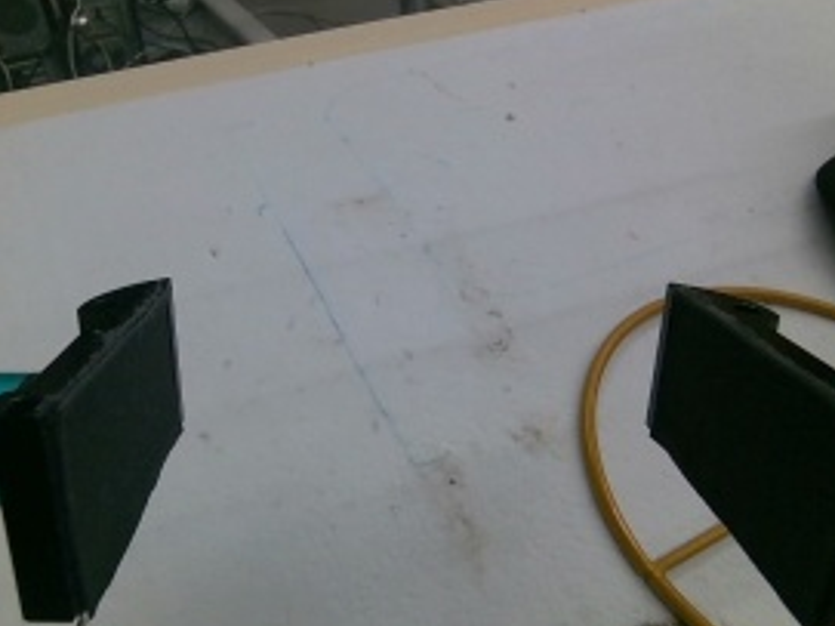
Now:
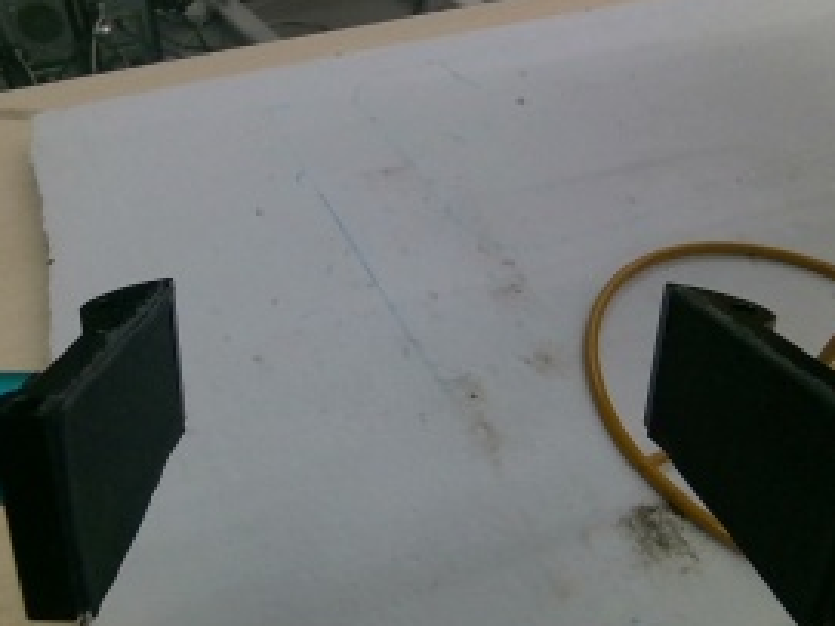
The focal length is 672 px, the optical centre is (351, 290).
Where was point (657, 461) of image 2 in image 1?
[664, 566]
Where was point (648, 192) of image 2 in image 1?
[651, 226]
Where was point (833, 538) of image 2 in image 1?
on the gripper
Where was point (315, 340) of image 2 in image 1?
[272, 412]
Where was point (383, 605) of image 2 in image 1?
out of view
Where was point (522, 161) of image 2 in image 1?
[510, 190]
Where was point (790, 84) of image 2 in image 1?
[803, 97]
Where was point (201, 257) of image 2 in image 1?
hidden
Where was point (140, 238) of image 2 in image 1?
[77, 285]
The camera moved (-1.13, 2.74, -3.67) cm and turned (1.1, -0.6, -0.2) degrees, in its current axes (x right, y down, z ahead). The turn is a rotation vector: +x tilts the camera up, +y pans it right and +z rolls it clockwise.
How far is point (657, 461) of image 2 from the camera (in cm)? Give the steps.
Match in image 1: (664, 566)
Lens distortion: small
With the camera's turn undone = (664, 566) rotated by (-1.1, 0.6, 0.2) degrees = (674, 584)
Parallax in y = 584 − 461 = 123 px
Pixels from centre = 584 − 290 = 294 px
Depth = (focal length × move down − pixels from centre × move ahead) / parallax = (672 × 2.74 − 294 × (-3.67)) / 123 = (1841.28 − (-1078.98)) / 123 = 2920.26 / 123 = 23.7 cm
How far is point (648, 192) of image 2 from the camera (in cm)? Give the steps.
Match in image 1: (651, 226)
Lens distortion: small
With the camera's turn undone = (651, 226) rotated by (-1.1, 0.6, 0.2) degrees = (659, 240)
Parallax in y = 240 − 192 = 48 px
Pixels from centre = 240 − 290 = -50 px
Depth = (focal length × move down − pixels from centre × move ahead) / parallax = (672 × 2.74 − (-50) × (-3.67)) / 48 = (1841.28 − 183.5) / 48 = 1657.78 / 48 = 34.5 cm
